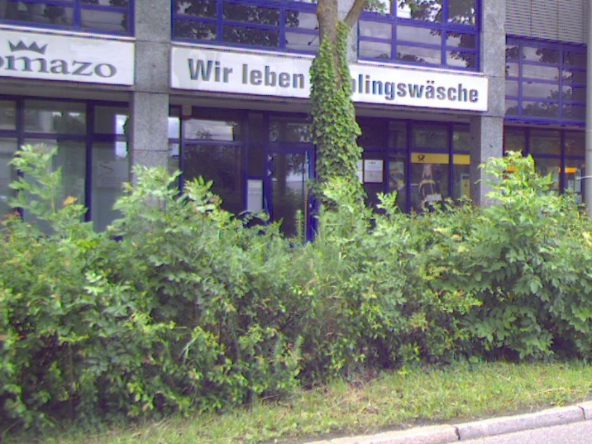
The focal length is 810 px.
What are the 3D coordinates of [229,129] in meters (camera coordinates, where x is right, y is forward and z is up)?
(-1.40, 18.11, 1.96)

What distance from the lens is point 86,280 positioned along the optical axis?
4956mm

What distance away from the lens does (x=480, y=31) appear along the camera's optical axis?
1761 cm

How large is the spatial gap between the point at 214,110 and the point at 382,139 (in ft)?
13.8

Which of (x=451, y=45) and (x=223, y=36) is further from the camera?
(x=451, y=45)

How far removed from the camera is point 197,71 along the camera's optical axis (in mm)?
15033

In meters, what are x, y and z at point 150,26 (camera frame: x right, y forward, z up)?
(-2.54, 14.77, 3.32)

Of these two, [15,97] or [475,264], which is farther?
[15,97]

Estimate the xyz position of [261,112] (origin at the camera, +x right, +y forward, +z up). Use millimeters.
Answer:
(-730, 18523, 2369)

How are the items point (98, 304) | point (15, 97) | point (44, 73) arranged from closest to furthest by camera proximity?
1. point (98, 304)
2. point (44, 73)
3. point (15, 97)

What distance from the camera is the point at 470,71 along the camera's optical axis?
17.3 meters

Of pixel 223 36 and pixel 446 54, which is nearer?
pixel 223 36

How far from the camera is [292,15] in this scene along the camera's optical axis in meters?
16.1

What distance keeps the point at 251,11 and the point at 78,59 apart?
3.31m

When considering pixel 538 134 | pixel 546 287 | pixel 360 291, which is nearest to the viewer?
pixel 360 291

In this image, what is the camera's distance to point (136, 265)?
17.7ft

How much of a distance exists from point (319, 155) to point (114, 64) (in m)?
4.73

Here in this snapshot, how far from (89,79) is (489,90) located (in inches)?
334

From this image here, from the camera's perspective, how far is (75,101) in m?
17.4

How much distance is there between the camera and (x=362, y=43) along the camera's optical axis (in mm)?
16679

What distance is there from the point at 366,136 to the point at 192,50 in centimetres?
592

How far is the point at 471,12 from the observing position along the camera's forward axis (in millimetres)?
17627

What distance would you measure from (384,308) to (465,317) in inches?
33.2
